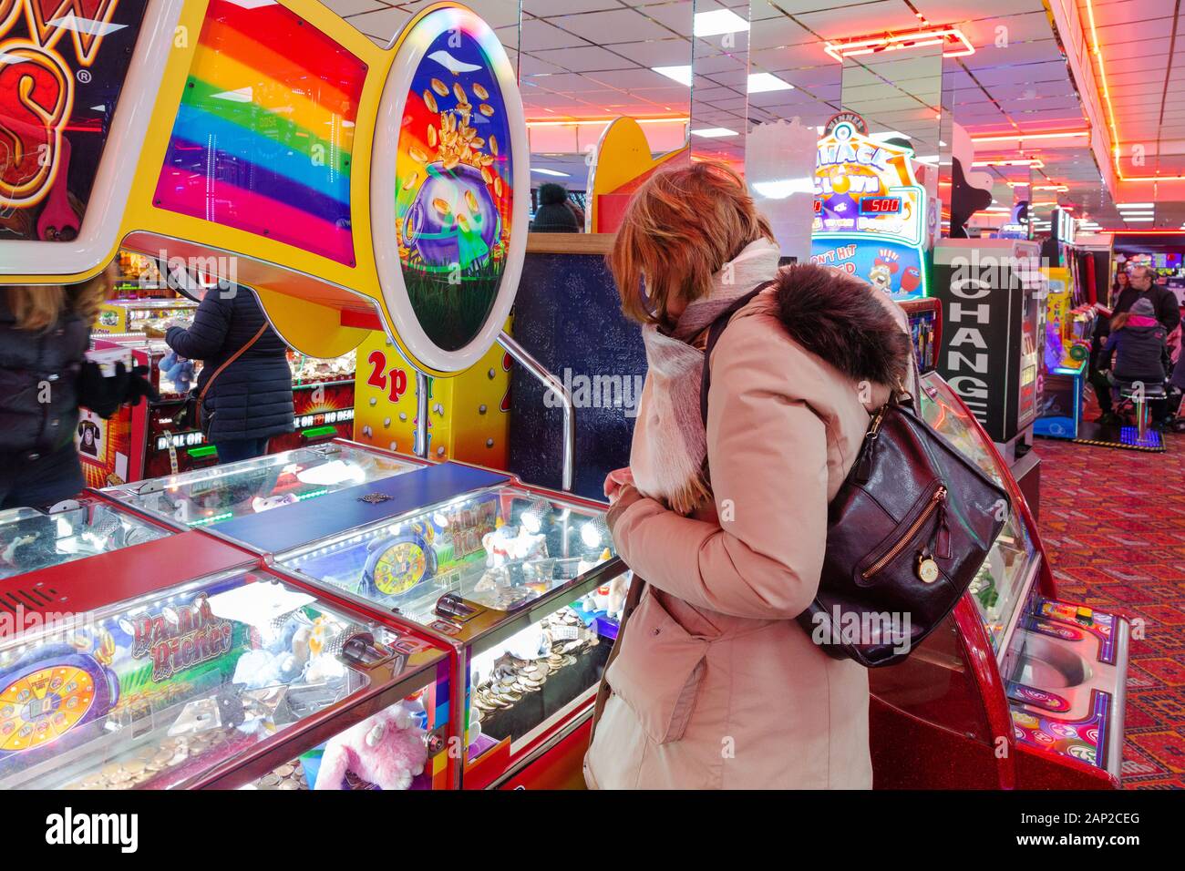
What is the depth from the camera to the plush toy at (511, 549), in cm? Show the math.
Edge pixels: (483, 547), (545, 538)
Actual size parallel to the image plane ≈ 15.1 cm
Size in the image = √((545 - 483)² + (547 - 538)²) = 63 px
Focal length ≈ 810 px
Distance = focal length × actual size / size in the image = 810 × 15.1 / 63 = 194.1 cm
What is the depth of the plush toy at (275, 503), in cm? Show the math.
Edge pixels: (250, 505), (300, 498)
Actual size parallel to the image plane ≈ 12.6 cm
Size in the image = √((300 - 250)² + (505 - 498)²) = 50 px
Distance = focal length × actual size / size in the image = 810 × 12.6 / 50 = 204.1 cm
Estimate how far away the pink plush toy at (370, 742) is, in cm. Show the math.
Edge pixels: (322, 751), (428, 751)
Actual size parallel to the image plane ≈ 17.8 cm
Size in the image = 428 - 322 = 106 px
Distance = focal length × actual size / size in the image = 810 × 17.8 / 106 = 136.0 cm
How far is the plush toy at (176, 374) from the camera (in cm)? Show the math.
Edge pixels: (175, 352), (175, 393)
Actual size parallel to the image plane ≈ 21.5 cm
Size in the image = 393 - 352 = 41 px
Distance = focal length × actual size / size in the image = 810 × 21.5 / 41 = 424.8 cm
